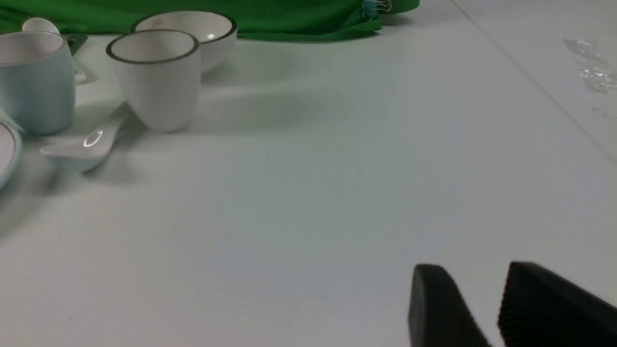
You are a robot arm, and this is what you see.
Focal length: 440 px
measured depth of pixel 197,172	15 in
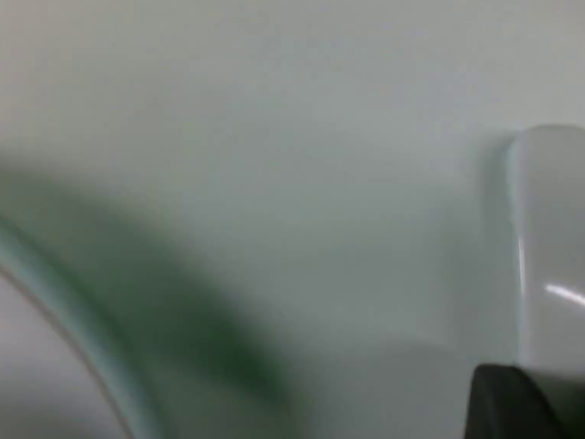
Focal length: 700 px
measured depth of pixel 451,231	5 in
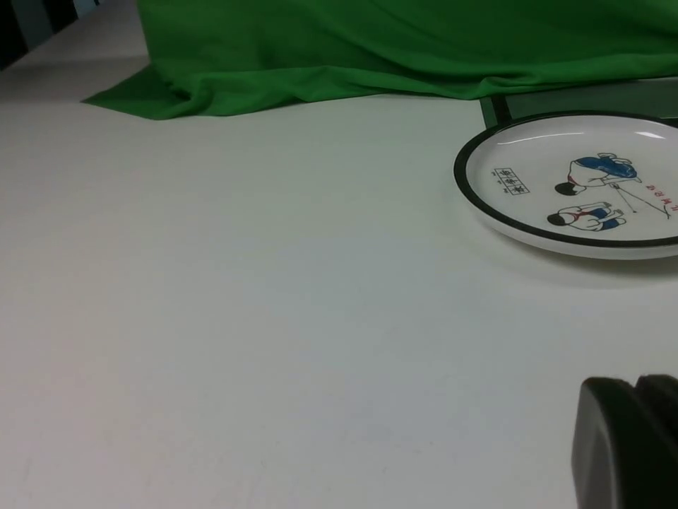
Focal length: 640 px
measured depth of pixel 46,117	25 in
